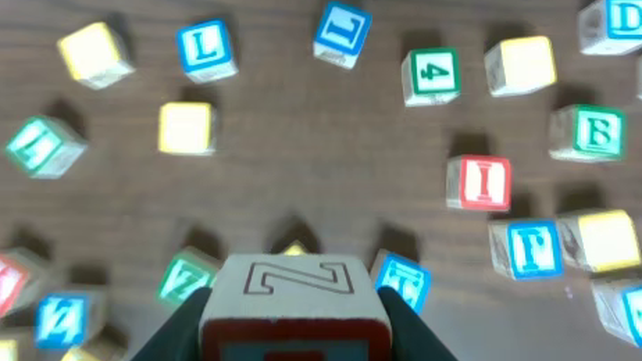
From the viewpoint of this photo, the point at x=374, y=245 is 12.4 inches away.
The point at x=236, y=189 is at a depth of 12.4 inches.
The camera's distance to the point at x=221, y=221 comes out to 12.3 inches.
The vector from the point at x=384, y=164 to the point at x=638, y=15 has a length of 7.2 inches.
